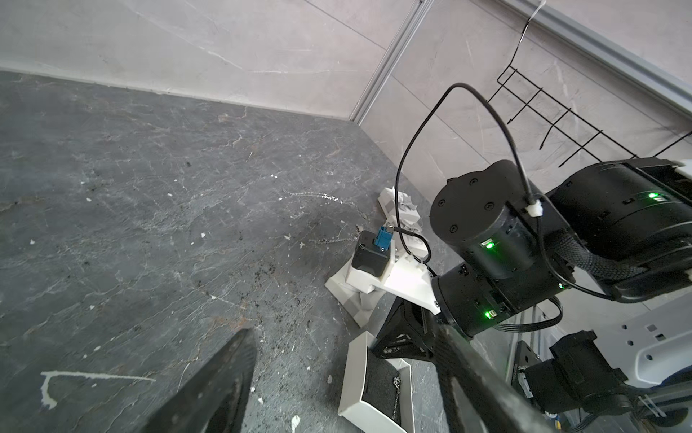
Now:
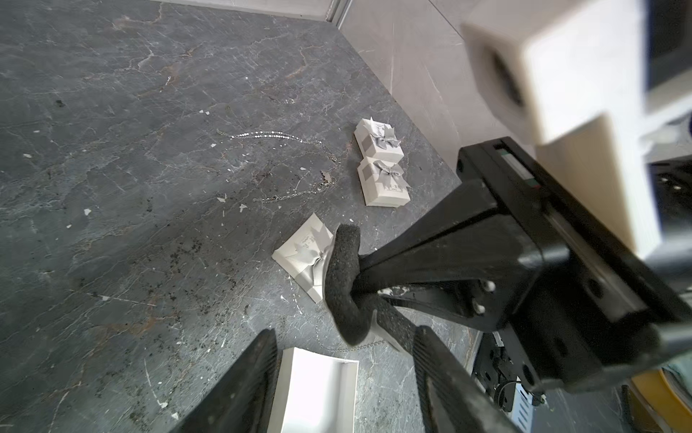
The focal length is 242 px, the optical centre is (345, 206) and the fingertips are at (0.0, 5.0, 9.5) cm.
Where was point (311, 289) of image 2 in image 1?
[358, 314]
